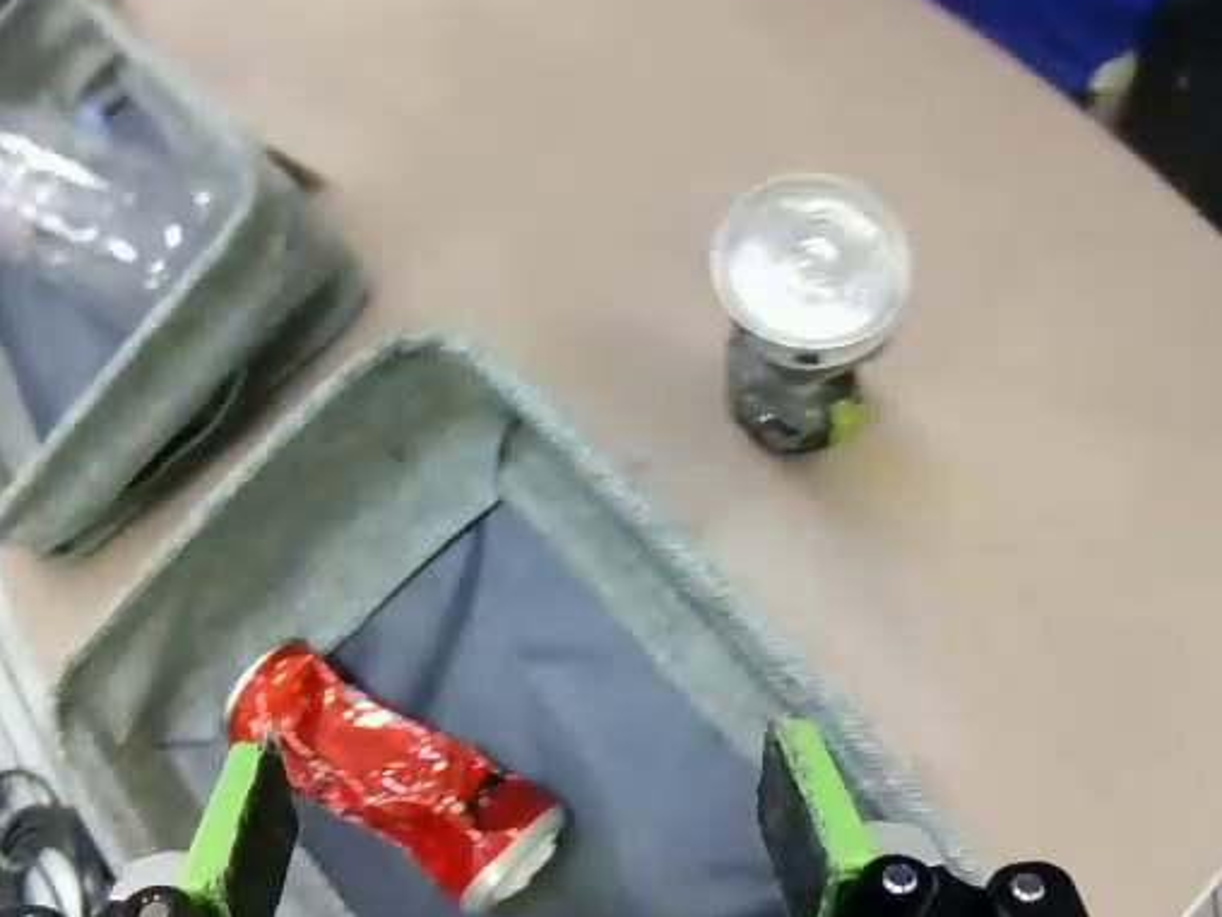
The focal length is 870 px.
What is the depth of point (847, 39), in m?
0.382
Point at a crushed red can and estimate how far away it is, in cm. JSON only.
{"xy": [390, 771], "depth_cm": 29.8}
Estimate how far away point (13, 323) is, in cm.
46.0
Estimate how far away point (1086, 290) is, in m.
0.320
